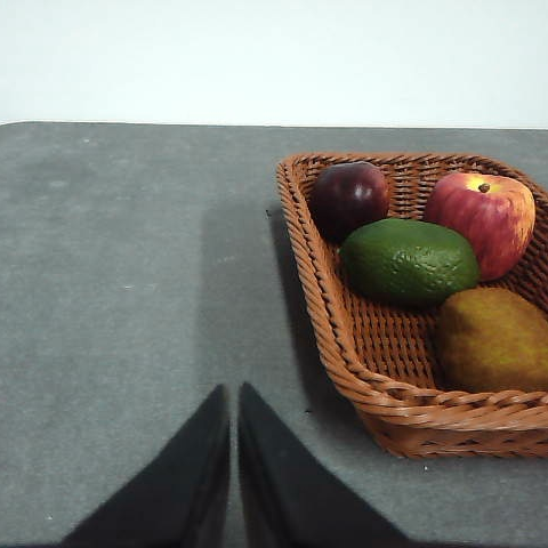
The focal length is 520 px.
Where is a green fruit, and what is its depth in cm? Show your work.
Location: (402, 262)
Endpoints: (341, 255), (478, 270)
Apparent span = sqrt((478 - 341)^2 + (270 - 255)^2) = 138 px
Real span: about 8.4 cm
Depth = focal length * real span / apparent span = 520 * 8.4 / 138 = 31.7 cm
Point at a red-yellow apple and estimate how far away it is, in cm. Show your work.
Location: (489, 208)
Endpoints: (448, 175), (522, 252)
Apparent span = sqrt((522 - 448)^2 + (252 - 175)^2) = 107 px
Real span: about 7.1 cm
Depth = focal length * real span / apparent span = 520 * 7.1 / 107 = 34.5 cm
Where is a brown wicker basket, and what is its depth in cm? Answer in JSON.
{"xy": [377, 356], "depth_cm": 30.2}
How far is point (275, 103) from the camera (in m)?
0.69
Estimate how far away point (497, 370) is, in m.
0.25
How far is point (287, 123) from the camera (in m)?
0.70
